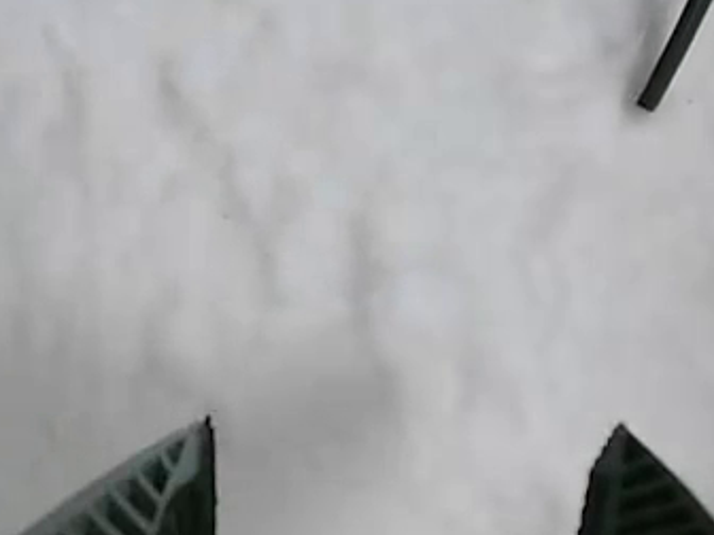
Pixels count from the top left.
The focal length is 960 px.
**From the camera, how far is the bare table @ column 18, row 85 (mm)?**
166 mm.

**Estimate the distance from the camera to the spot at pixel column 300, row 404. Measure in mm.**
156 mm.

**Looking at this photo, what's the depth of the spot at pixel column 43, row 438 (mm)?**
157 mm.

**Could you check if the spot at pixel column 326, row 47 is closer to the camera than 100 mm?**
No.

